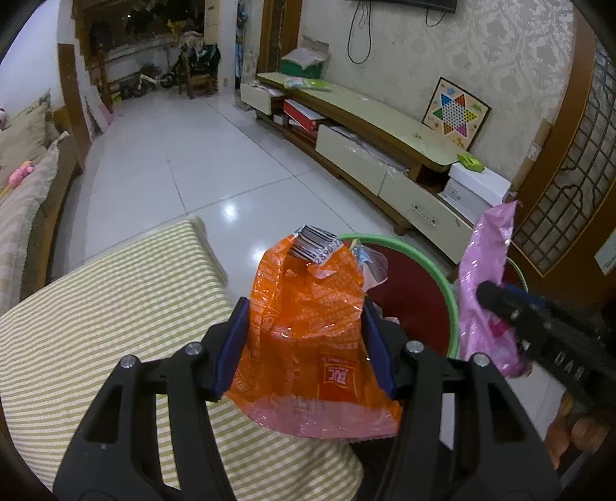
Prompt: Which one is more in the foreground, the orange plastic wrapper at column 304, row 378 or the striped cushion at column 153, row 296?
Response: The orange plastic wrapper

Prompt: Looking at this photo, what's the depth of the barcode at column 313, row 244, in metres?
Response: 0.111 m

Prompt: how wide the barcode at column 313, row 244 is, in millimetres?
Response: 19 mm

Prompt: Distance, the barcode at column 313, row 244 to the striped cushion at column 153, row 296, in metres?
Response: 0.248 m

